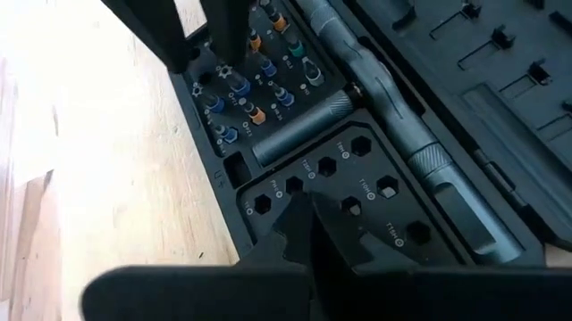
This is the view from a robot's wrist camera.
Prompt: Could you estimate how far pixel 298,232 is from the camera (cm)? Tell me briefly.
Response: Around 7.3 centimeters.

Prompt: What distance is the bare block at 295,184 from the camera at (cm)? Tell me briefly.
Response: Estimated at 12.0 centimeters.

Prompt: how far apart pixel 514,148 and the bare block at 295,184
Use cm. Answer in a sentence.
Response: My estimate is 7.9 centimeters.

